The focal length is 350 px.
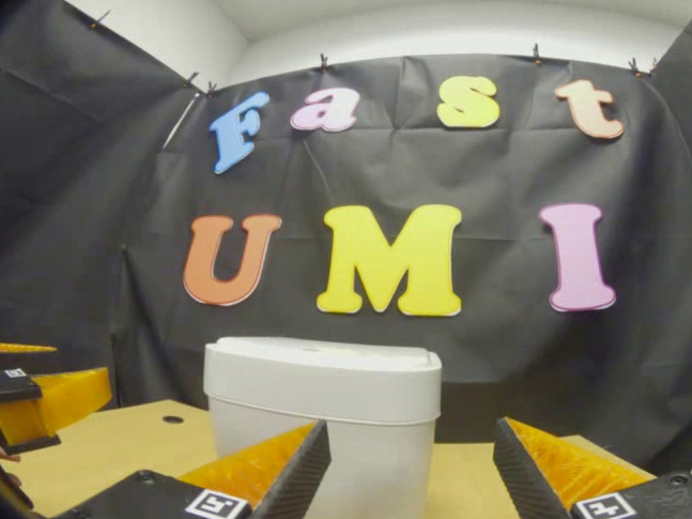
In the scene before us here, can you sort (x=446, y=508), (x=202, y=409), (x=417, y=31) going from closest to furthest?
(x=446, y=508) → (x=202, y=409) → (x=417, y=31)

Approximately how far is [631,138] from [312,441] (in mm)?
1051

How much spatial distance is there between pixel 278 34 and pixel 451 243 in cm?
198.9

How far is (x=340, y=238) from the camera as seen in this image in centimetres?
87.5

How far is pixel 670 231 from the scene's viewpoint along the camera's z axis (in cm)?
56.1

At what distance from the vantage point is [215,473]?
91 millimetres

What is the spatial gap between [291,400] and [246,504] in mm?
162

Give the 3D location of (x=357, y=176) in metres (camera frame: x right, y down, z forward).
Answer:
(0.026, -0.259, 0.914)

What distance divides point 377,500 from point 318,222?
78.5 centimetres

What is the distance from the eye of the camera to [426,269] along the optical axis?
0.788 metres

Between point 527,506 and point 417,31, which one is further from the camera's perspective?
point 417,31

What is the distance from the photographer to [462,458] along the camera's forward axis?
56.5 centimetres

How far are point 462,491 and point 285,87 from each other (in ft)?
4.822

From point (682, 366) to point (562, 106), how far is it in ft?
2.952

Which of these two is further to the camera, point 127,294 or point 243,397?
point 127,294

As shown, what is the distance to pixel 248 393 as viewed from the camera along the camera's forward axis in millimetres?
233

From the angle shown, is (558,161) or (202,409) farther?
(202,409)

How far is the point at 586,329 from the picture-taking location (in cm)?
61.6

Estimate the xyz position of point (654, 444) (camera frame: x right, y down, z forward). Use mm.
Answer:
(731, 527, 457)

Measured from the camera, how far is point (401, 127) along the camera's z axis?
935 mm

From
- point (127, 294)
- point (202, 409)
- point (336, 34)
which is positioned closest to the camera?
point (202, 409)

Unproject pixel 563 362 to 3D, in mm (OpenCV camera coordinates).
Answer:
(480, 264, 622)

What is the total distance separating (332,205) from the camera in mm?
912
